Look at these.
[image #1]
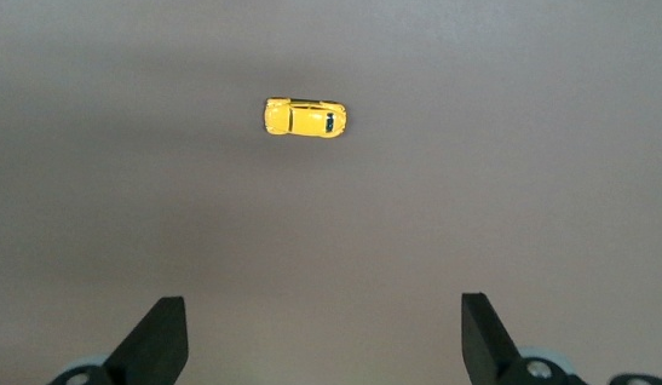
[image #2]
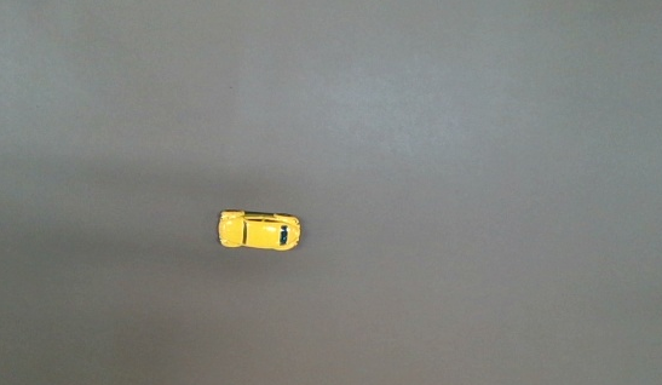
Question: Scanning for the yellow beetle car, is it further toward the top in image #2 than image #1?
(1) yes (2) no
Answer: (2) no

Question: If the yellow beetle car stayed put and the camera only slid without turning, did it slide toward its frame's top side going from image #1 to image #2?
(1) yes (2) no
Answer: (1) yes

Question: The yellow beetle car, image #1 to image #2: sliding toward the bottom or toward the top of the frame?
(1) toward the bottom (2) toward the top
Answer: (1) toward the bottom

